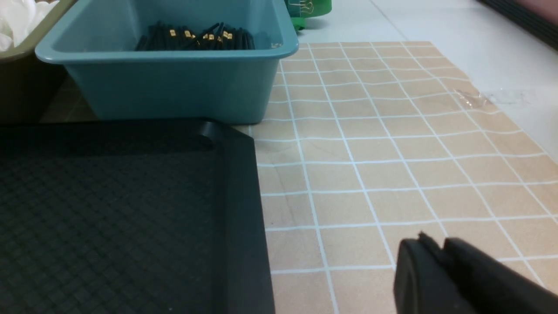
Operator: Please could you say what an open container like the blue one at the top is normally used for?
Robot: It is normally used for holding or storing things.
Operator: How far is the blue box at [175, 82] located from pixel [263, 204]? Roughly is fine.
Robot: 0.14m
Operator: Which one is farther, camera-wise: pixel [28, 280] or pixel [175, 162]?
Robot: pixel [175, 162]
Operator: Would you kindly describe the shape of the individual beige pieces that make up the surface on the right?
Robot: They are four-sided and look square or rectangular.
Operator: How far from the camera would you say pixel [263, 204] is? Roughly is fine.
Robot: 0.34m
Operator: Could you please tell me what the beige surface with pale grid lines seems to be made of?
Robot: Ceramic or stone-like tiles
